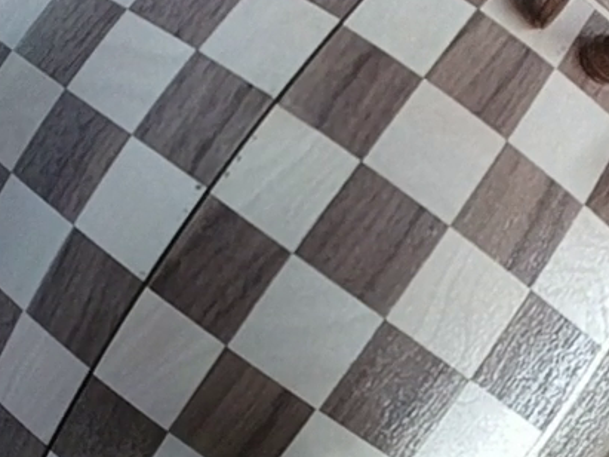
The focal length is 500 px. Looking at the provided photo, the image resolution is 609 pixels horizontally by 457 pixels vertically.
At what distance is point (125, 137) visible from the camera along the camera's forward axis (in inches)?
5.40

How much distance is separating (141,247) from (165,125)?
0.035 metres

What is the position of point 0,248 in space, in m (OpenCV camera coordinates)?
(-0.095, 0.004, 0.136)

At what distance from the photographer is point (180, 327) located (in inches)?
5.17

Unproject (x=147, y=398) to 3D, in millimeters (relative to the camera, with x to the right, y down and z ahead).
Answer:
(-45, 46, 130)

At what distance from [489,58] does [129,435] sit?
0.496ft

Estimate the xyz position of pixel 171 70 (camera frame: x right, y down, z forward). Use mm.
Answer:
(-39, -46, 138)

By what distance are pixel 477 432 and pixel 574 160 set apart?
0.084m

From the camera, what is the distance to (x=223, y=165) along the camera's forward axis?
0.443 ft

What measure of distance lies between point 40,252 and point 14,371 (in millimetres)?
38

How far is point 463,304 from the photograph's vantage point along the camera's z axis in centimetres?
12.9

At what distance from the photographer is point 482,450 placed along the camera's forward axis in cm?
12.5

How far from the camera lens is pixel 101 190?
0.136 meters

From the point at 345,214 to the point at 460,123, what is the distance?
0.136 ft

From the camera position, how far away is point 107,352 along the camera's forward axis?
0.132 m

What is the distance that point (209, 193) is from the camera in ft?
0.441

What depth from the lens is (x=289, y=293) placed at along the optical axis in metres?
0.131

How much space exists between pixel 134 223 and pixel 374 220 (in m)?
0.066
